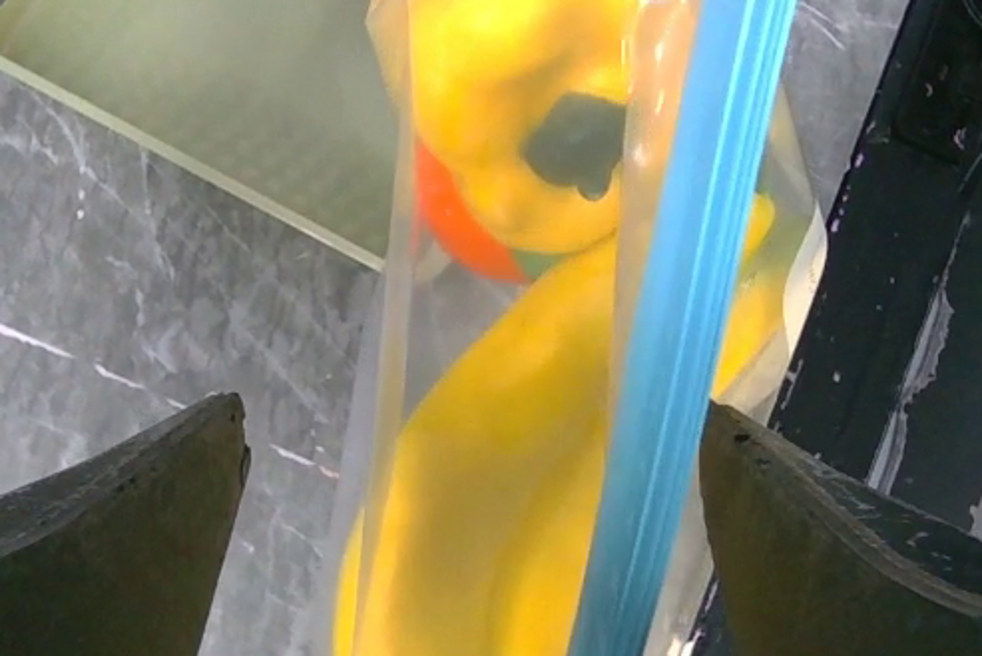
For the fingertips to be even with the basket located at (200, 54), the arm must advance 31.6 centimetres.
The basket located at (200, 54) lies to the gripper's left.
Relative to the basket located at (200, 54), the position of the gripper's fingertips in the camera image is lower.
